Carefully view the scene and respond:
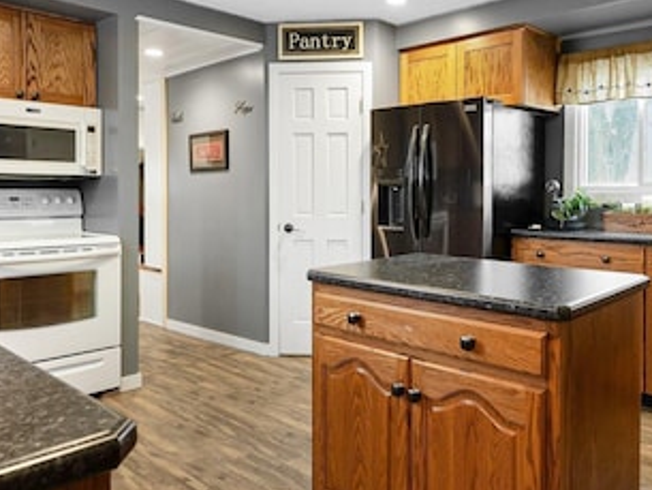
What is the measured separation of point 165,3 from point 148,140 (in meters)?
2.02

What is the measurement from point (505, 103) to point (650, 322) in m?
1.55

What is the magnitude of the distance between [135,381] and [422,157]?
7.26 feet

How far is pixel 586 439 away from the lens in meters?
1.58

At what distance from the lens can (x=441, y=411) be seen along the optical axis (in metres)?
1.73

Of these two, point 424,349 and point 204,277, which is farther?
point 204,277

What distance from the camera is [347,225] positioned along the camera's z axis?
4466 mm

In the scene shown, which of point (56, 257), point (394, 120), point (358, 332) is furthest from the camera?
point (394, 120)

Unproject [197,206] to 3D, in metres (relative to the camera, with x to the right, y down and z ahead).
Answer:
(-1.02, -0.32, 5.26)

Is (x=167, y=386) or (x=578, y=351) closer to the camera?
(x=578, y=351)

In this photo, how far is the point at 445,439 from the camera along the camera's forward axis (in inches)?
67.9

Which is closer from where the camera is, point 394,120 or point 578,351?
point 578,351

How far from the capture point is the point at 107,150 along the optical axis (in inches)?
154

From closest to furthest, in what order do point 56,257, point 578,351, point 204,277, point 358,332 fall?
point 578,351 < point 358,332 < point 56,257 < point 204,277

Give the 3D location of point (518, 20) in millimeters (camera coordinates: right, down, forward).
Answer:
(1198, -1389, 3749)

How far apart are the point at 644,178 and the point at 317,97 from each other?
2255 mm

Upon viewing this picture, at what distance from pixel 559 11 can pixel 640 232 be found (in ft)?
4.56

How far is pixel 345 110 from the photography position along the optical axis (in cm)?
440

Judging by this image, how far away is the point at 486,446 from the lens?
1630 mm

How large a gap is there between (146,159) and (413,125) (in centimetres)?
288

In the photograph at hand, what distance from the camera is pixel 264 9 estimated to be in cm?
418

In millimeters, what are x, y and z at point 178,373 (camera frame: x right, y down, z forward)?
(-934, 829, 4238)

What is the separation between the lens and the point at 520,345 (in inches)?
60.4
